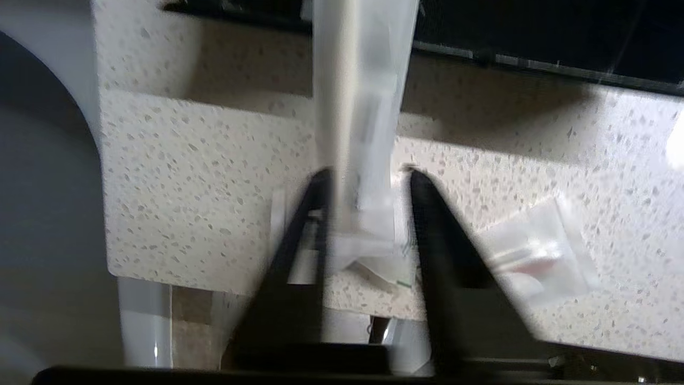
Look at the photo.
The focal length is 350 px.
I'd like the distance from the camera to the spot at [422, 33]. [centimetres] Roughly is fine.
about 18 cm
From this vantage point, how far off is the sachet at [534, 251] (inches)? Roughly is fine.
about 8 in
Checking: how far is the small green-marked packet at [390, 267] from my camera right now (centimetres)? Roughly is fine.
about 20 cm
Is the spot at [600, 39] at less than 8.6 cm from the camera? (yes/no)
no
